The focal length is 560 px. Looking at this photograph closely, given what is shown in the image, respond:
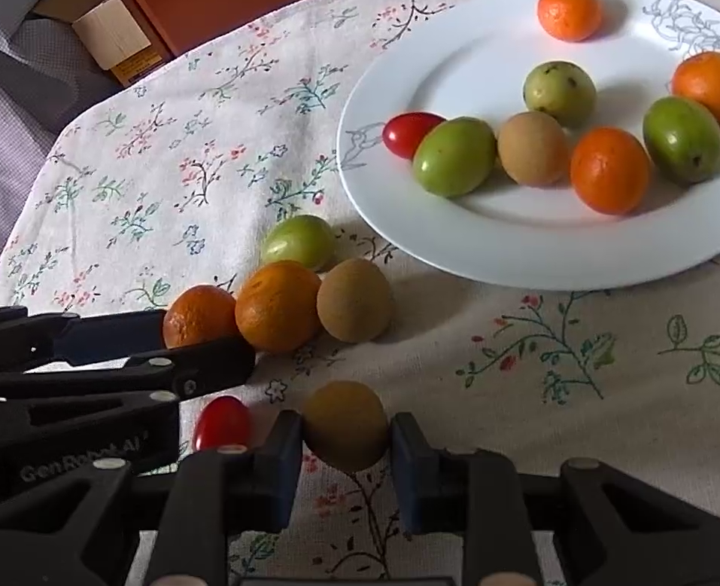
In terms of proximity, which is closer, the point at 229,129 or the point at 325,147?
the point at 325,147

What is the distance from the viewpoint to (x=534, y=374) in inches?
6.70

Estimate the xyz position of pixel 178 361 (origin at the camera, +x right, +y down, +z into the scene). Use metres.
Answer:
(-0.061, 0.023, 0.181)

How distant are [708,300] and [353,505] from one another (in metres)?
0.132

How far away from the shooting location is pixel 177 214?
0.985 ft

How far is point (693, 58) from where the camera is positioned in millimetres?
182

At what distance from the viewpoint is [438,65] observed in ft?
0.888

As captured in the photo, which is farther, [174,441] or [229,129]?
[229,129]

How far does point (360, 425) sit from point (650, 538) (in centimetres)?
8.8

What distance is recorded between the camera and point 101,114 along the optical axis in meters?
0.422

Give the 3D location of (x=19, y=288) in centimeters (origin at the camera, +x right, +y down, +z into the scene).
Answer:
(-23.0, -0.3, 33.0)

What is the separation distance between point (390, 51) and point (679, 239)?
18.4cm

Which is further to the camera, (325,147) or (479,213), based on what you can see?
(325,147)

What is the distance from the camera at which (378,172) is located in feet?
0.760

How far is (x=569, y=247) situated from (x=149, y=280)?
0.204 metres

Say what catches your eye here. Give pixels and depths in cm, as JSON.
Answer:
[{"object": "white plate", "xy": [682, 229], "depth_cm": 16.6}, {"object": "brown fruit", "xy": [347, 424], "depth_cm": 14.1}]

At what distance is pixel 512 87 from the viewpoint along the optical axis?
9.69 inches

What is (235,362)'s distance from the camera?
0.197 metres
